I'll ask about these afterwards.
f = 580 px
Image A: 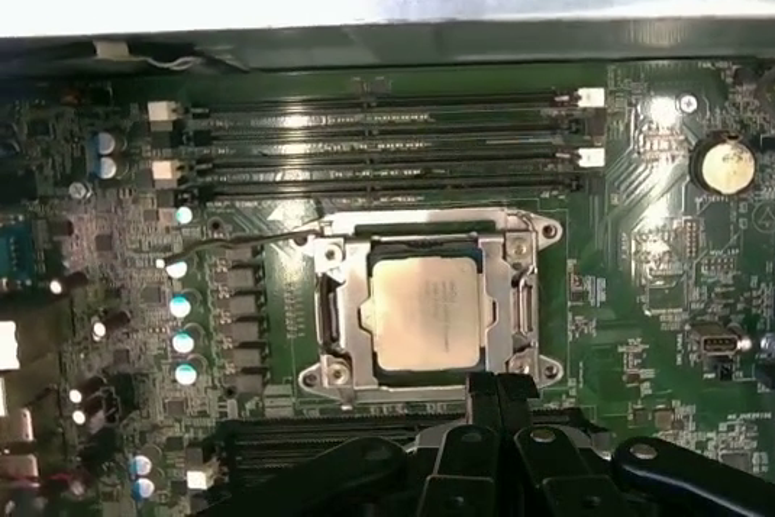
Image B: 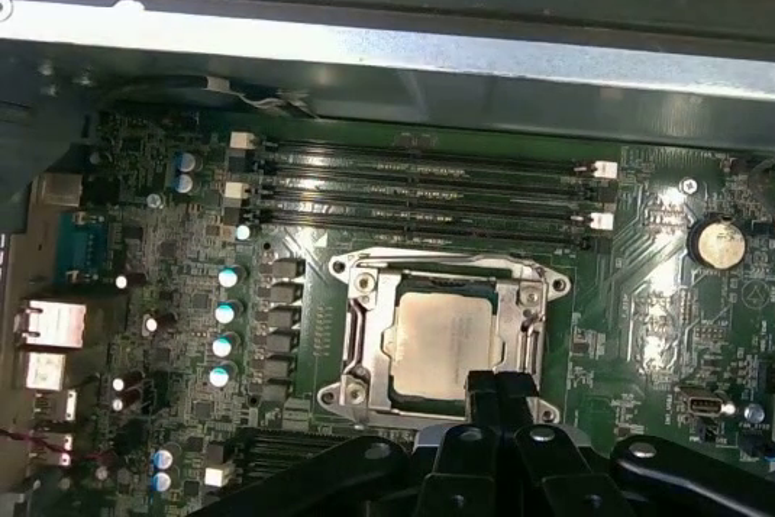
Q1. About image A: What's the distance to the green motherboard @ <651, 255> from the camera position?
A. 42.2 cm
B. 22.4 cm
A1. B

